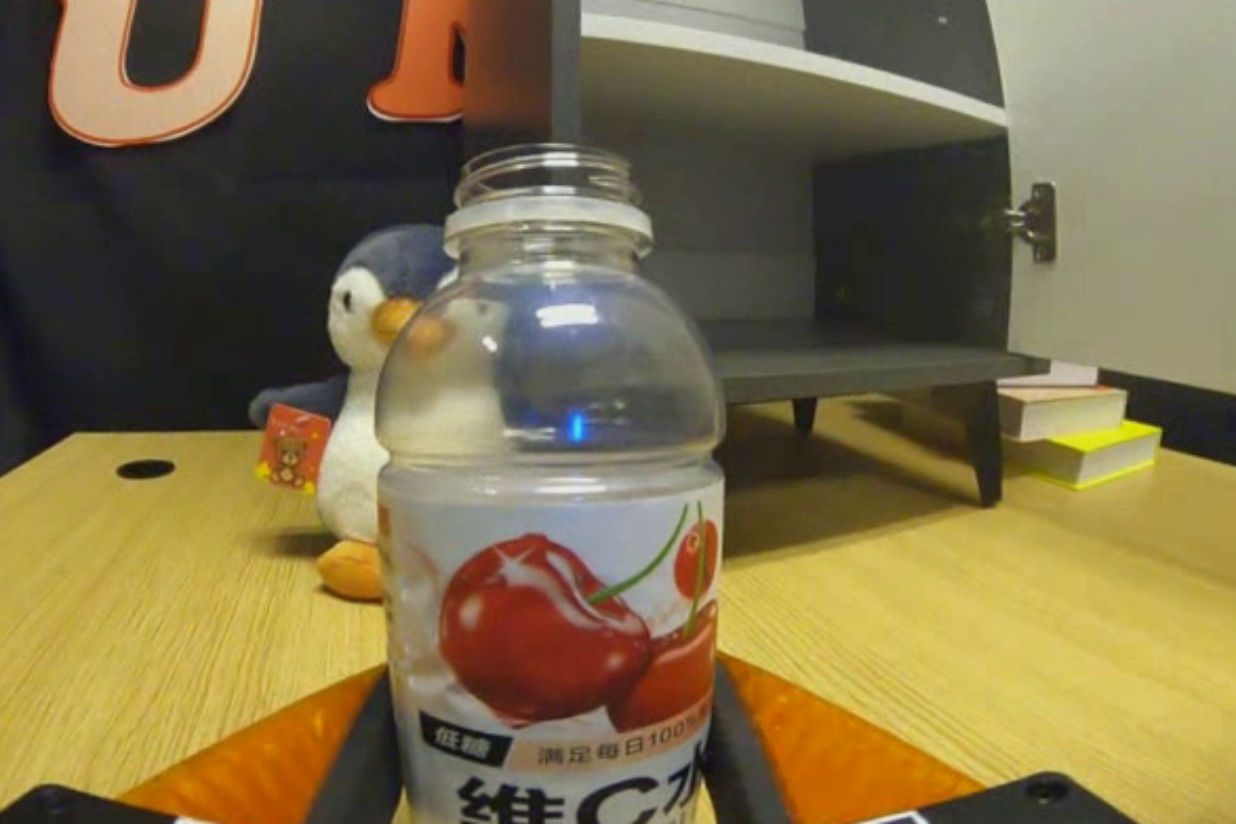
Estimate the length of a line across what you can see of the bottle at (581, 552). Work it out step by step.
Actual size ≈ 5.6 cm
Opposite edges: (382, 552), (719, 552)
Size in the image = 719 − 382 = 337 px
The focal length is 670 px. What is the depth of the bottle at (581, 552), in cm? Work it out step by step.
Distance from the camera = focal length × actual size / size in the image = 670 × 5.6 / 337 = 11.1 cm
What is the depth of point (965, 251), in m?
0.44
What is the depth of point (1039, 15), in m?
0.32
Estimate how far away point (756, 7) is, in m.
0.61
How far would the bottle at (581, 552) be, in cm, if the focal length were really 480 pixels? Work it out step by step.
Distance from the camera = focal length × actual size / size in the image = 480 × 5.6 / 337 = 8.0 cm
